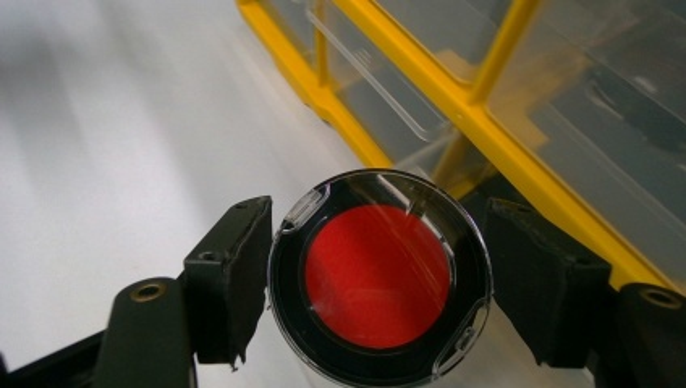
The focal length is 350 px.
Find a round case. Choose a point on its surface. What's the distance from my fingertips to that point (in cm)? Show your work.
Where the fingertips would meet: at (369, 220), depth ≈ 11.2 cm
Round case: at (381, 275), depth ≈ 8.2 cm
Forward = object depth - fingertip depth = 8.2 - 11.2 = -3.0 cm
Right of the fingertips ≈ 0.0 cm
Down from the fingertips ≈ 1.1 cm
Total distance = √(forward² + right² + down²) = √((-3.0)² + 0.0² + 1.1²) = 3.2 cm
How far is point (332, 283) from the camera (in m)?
0.082
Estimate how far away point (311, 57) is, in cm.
26.7
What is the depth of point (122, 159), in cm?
26.7
